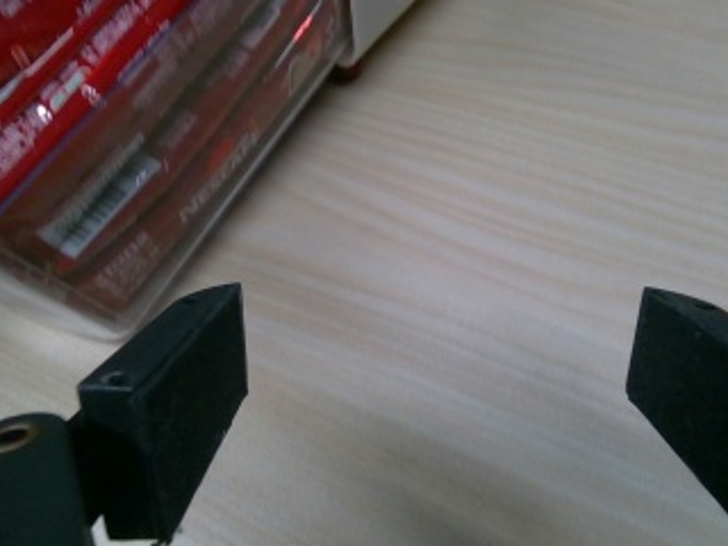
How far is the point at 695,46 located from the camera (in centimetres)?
21.5

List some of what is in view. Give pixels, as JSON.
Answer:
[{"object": "clear drawer", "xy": [121, 171]}]

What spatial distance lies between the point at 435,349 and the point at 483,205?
0.06 metres

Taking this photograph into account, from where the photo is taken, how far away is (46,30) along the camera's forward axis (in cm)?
13.1

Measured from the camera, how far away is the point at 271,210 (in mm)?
179

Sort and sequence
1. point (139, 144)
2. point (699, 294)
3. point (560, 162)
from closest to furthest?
point (139, 144) < point (699, 294) < point (560, 162)

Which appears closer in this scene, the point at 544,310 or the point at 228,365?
the point at 228,365

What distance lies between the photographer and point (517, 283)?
0.516ft

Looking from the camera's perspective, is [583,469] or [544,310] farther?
[544,310]

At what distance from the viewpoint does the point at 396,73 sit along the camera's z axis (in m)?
0.21

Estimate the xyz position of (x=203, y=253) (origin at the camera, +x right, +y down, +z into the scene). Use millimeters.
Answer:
(-54, -7, 171)

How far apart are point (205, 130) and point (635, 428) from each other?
0.482 feet

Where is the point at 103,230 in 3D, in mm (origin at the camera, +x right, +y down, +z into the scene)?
(-66, -11, 129)

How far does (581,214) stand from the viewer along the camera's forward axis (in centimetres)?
17.0

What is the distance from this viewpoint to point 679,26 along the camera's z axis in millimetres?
223

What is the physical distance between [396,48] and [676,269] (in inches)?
5.92

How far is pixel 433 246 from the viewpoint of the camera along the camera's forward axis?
6.56 inches

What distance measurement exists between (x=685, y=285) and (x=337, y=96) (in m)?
0.15
